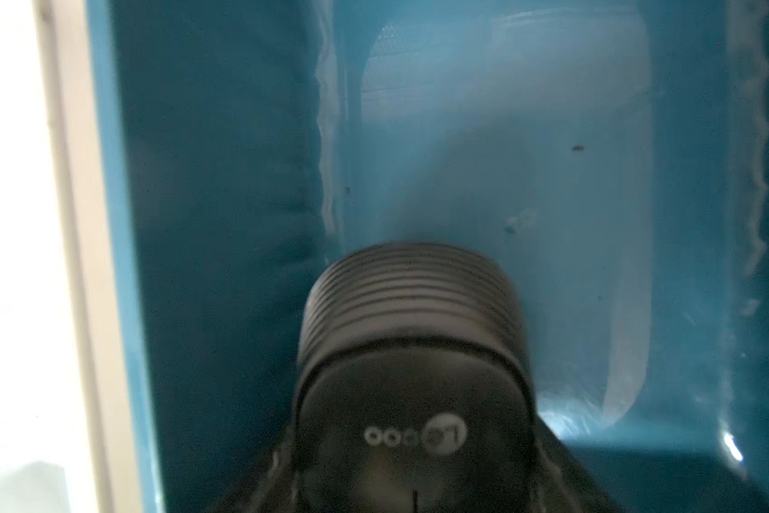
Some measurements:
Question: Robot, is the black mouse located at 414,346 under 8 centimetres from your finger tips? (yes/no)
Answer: Yes

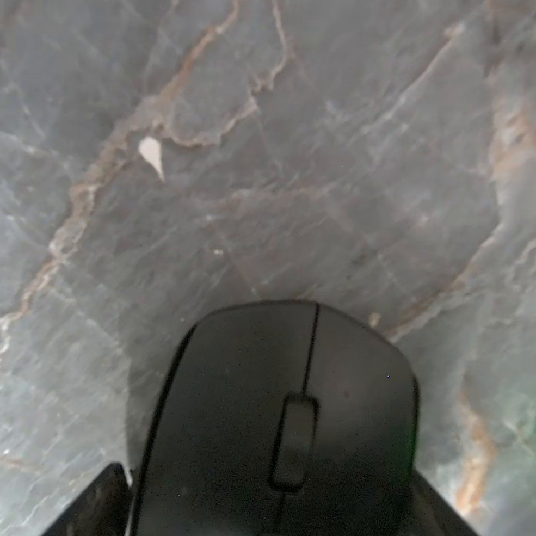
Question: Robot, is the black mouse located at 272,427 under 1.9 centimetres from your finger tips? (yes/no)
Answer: No

